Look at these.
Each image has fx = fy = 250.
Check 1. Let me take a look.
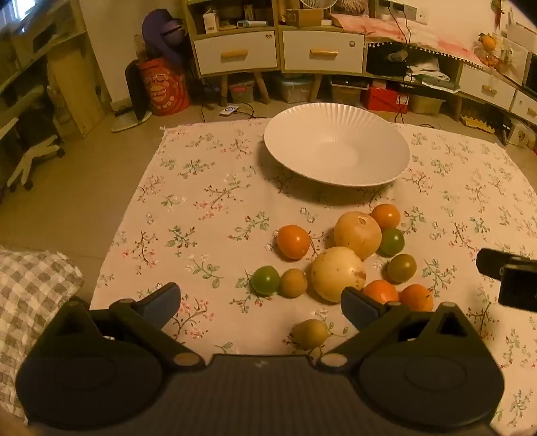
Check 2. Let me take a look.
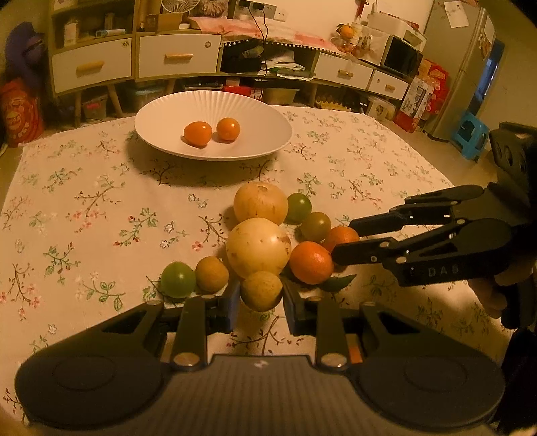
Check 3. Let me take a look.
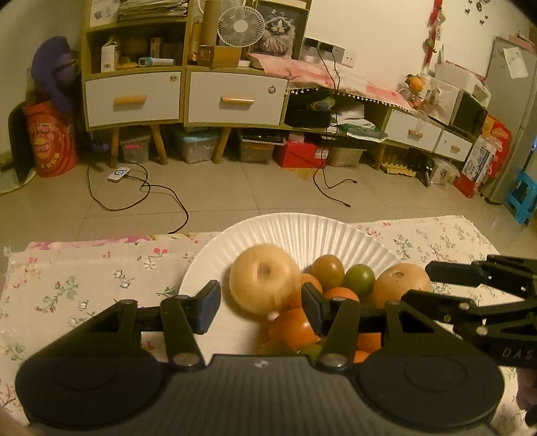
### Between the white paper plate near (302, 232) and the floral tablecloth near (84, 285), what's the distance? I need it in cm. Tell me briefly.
I get 22 centimetres.

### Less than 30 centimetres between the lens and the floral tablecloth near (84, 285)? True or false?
True.

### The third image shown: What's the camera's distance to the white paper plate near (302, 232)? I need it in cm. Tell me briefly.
24 centimetres.

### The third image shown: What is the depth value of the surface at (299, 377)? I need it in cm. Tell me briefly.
Around 5 centimetres.

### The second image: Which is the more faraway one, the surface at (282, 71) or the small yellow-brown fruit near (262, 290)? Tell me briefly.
I'd go with the surface at (282, 71).

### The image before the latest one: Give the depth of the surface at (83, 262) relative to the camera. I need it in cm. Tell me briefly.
Looks like 17 centimetres.

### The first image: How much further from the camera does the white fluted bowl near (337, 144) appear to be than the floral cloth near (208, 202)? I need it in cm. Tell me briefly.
5 centimetres farther.

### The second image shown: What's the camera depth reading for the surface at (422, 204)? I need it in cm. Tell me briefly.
19 centimetres.

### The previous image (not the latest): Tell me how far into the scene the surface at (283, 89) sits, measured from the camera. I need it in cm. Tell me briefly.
124 centimetres, roughly.

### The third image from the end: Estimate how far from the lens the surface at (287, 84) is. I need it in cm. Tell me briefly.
The surface at (287, 84) sits about 105 centimetres away.

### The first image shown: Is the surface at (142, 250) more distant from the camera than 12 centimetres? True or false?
True.

